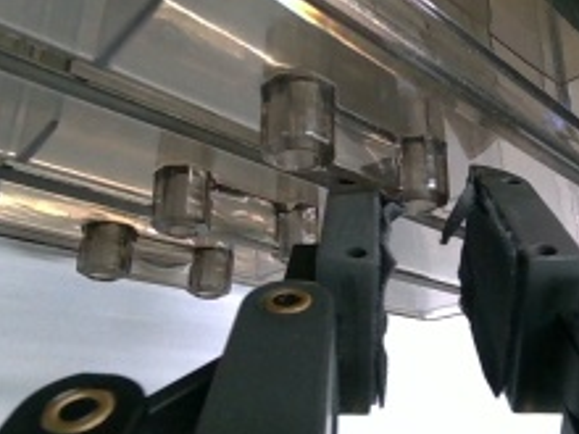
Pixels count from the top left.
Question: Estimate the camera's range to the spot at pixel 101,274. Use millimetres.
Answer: About 129 mm

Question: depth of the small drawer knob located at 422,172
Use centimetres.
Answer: About 8.8 cm

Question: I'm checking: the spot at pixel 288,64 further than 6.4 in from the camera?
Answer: No

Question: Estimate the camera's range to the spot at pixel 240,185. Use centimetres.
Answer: About 9.6 cm

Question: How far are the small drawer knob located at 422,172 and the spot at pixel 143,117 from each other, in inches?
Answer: About 1.6 in

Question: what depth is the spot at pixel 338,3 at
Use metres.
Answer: About 0.063 m

